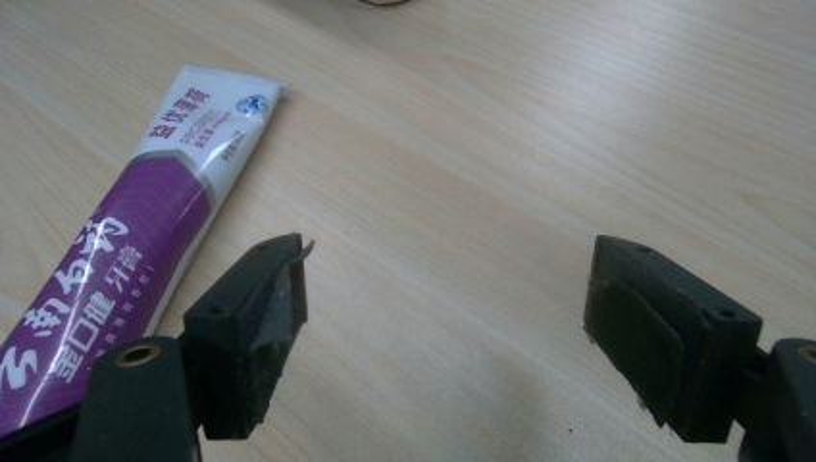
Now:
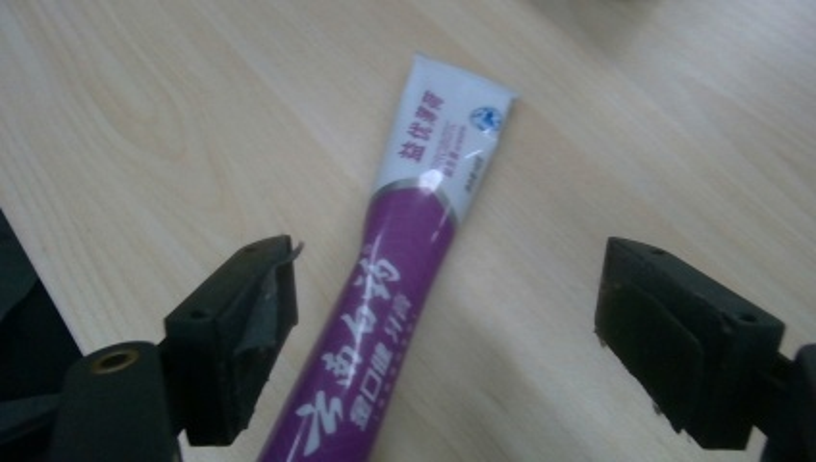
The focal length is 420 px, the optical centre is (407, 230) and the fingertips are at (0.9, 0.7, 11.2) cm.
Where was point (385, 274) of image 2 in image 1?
[111, 230]
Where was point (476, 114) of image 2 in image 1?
[242, 102]
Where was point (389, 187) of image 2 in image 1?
[136, 159]
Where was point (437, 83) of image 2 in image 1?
[203, 82]
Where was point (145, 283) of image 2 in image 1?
out of view
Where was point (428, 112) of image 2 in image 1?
[188, 103]
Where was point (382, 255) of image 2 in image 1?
[111, 213]
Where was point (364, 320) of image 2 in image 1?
[79, 272]
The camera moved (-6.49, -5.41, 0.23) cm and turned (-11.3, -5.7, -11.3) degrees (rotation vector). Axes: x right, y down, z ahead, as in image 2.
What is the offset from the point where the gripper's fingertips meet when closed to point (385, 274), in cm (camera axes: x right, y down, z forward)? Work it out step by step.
Same point in image 1: (111, 230)
Lens distortion: small
With the camera's turn undone = (111, 230) rotated by (11.3, 5.7, 11.3) degrees = (175, 96)
Parallax in x = 175 − 385 = -210 px
Pixels from centre = 175 − 407 = -232 px
Depth = (focal length × move right − pixels from centre × move ahead) / parallax = (420 × (-6.49) − (-232) × 0.23) / (-210) = (-2725.8 − (-53.36)) / (-210) = -2672.44 / (-210) = 12.7 cm
Right of the camera = (x − centre x) × depth / focal length = (385 − 407) × 12.7 / 420 = -0.7 cm
Down from the camera = (y − centre y) × depth / focal length = (274 − 230) × 12.7 / 420 = 1.3 cm
From the fingertips = (right, down, depth) − fingertips = (-0.7, 1.3, 12.7) − (0.9, 0.7, 11.2) = (-1.6, 0.6, 1.5) cm
Between the fingers? maybe
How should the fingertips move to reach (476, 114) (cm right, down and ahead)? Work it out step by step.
Same point in image 1: (242, 102)
Lens distortion: small
With the camera's turn undone = (242, 102) rotated by (11.3, 5.7, 11.3) degrees = (314, -18)
Parallax in x = 314 − 476 = -162 px
Pixels from centre = 314 − 407 = -93 px
Depth = (focal length × move right − pixels from centre × move ahead) / parallax = (420 × (-6.49) − (-93) × 0.23) / (-162) = (-2725.8 − (-21.39)) / (-162) = -2704.41 / (-162) = 16.7 cm
Right of the camera = (x − centre x) × depth / focal length = (476 − 407) × 16.7 / 420 = 2.7 cm
Down from the camera = (y − centre y) × depth / focal length = (114 − 230) × 16.7 / 420 = -4.6 cm
From the fingertips = (right, down, depth) − fingertips = (2.7, -4.6, 16.7) − (0.9, 0.7, 11.2) = (1.8, -5.3, 5.5) cm
Between the fingers? no
